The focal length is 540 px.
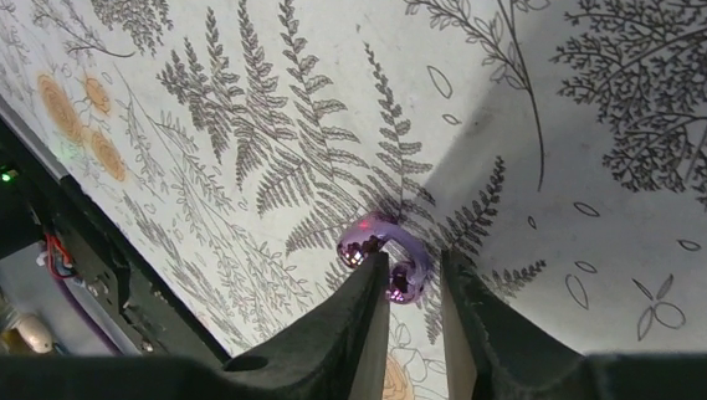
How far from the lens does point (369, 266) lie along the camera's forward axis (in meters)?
0.127

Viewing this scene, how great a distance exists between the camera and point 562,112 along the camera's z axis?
10.6 cm

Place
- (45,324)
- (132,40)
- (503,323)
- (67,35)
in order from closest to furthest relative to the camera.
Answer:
(503,323) < (132,40) < (67,35) < (45,324)

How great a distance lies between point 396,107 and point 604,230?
5.8cm

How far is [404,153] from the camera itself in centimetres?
14.2

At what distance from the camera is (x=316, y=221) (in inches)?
7.35

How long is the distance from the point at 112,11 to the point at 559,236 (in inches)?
7.20

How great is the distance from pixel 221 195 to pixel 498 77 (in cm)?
14.2

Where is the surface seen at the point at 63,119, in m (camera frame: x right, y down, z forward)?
(-0.154, -0.043, 0.305)

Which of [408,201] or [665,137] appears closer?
[665,137]

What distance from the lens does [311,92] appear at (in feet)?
0.511

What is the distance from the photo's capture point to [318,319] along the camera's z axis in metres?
0.095

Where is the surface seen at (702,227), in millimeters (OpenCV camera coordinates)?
(67, 5, 96)

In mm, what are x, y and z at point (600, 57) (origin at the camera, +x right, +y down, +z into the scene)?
(46, -27, 95)

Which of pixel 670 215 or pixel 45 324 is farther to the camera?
pixel 45 324

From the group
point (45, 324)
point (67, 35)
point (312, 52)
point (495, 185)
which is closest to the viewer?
point (495, 185)

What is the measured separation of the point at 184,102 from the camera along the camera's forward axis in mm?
208

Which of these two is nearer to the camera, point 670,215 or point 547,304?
point 670,215

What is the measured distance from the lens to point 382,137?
145 mm

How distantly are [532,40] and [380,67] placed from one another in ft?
0.138

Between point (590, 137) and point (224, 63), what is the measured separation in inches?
4.74

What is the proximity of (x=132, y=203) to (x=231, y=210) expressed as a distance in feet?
0.321

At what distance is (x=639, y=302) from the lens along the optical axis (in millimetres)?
114
